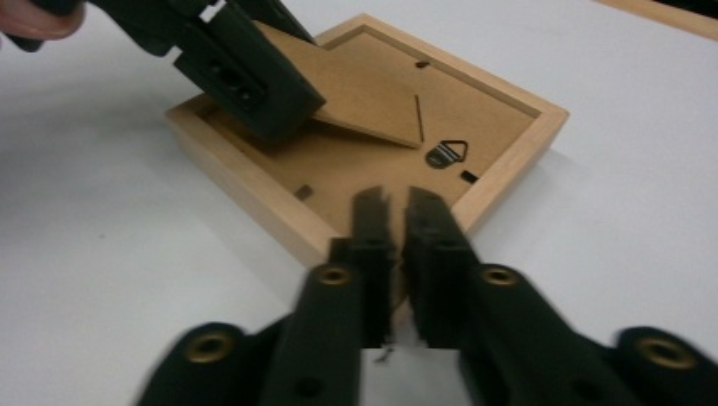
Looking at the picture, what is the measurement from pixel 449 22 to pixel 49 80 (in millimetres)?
251

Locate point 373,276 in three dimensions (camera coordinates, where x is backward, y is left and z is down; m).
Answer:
(-0.074, -0.003, 0.015)

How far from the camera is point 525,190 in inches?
6.58

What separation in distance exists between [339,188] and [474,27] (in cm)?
19.4

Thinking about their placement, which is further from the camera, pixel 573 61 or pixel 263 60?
pixel 573 61

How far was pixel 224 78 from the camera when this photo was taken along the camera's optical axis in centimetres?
10.4

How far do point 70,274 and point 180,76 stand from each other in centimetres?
12.4

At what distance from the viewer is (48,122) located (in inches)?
7.21

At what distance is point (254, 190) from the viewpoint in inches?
4.89

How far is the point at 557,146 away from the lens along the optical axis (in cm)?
18.6

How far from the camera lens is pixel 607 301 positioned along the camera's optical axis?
0.445ft

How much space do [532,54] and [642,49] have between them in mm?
80

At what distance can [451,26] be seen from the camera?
0.26 meters

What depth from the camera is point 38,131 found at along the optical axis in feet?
0.59

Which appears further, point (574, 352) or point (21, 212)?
point (21, 212)

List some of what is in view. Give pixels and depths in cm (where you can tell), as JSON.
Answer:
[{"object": "backing", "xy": [364, 105], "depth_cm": 13.9}, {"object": "small metal hanging ring", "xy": [446, 154]}]

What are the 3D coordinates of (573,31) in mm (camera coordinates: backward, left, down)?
(-259, -153, -122)

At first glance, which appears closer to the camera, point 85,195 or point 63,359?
point 63,359
